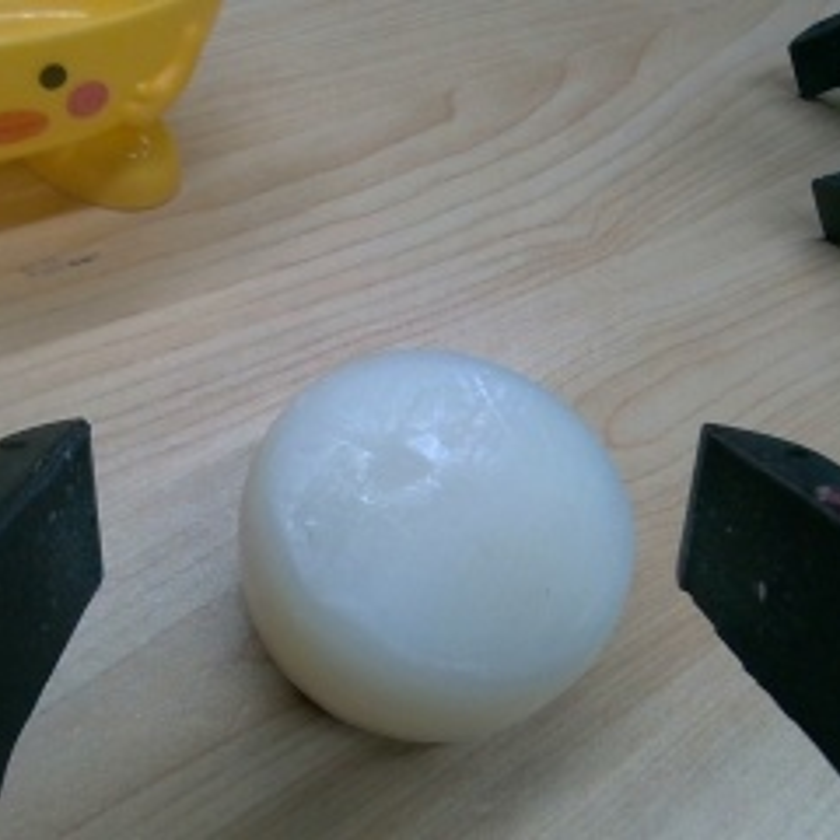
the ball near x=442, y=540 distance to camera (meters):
0.11
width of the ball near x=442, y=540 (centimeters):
6
